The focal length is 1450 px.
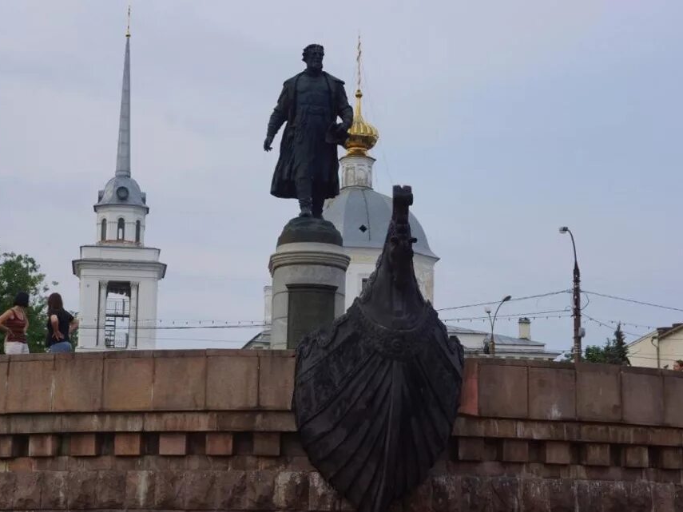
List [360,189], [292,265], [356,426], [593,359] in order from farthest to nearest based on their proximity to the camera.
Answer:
[360,189] → [593,359] → [292,265] → [356,426]

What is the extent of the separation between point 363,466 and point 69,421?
2542 millimetres

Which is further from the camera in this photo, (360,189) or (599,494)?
(360,189)

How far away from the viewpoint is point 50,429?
12.0 meters

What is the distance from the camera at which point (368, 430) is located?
11.1 meters

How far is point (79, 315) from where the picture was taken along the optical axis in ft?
246

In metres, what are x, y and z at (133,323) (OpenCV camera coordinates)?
(-10.85, 3.49, 75.44)

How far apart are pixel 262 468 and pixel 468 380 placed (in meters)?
1.81

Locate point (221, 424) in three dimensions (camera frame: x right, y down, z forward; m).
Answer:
(-0.95, 1.34, 11.51)

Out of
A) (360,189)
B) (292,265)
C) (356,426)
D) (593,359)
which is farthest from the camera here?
(360,189)

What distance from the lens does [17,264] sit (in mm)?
49374

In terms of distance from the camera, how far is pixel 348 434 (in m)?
11.2

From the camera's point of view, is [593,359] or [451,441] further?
[593,359]

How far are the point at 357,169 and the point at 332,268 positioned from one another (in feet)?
188

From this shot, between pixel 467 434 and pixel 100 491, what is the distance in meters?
3.02

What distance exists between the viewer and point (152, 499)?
1160cm

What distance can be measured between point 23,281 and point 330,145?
34344mm

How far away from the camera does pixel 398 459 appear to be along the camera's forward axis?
11128 mm

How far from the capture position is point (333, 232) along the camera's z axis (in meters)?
15.9

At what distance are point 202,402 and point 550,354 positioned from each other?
54.9 metres

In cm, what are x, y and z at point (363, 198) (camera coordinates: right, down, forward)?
(109, -280, 7063)

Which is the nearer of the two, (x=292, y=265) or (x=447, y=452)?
(x=447, y=452)

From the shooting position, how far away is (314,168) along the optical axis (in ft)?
51.1
